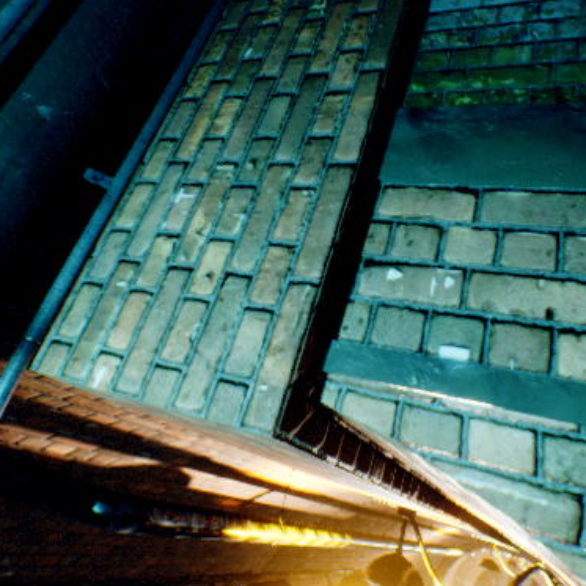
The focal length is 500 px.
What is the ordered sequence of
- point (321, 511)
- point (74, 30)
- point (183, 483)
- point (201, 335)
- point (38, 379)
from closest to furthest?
1. point (201, 335)
2. point (74, 30)
3. point (38, 379)
4. point (183, 483)
5. point (321, 511)

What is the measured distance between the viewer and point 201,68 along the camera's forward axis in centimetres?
174

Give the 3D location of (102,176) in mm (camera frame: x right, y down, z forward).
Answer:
(-580, -363, 1557)

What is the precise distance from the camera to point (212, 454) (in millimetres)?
3292

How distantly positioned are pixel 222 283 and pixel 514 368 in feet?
2.31

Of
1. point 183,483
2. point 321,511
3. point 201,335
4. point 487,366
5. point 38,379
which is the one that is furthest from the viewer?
point 321,511

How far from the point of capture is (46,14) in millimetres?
1359

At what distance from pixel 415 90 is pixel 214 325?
93 centimetres

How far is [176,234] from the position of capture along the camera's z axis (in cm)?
142

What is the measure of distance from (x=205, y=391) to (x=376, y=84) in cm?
94

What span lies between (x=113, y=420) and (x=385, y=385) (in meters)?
1.76

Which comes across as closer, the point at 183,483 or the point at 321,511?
the point at 183,483

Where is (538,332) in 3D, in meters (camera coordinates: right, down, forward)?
(0.52, 0.08, 1.04)

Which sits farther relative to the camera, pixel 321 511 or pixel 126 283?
pixel 321 511

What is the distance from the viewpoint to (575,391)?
0.96 m

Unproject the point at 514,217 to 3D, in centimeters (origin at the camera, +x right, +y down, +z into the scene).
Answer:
(54, -18, 117)

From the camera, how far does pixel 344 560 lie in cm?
861

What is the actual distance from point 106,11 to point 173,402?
115 cm

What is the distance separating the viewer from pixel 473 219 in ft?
3.97

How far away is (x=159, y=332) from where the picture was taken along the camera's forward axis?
50.9 inches

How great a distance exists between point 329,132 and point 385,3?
54cm

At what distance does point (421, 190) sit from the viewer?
1304mm

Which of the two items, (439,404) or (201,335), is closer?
(439,404)
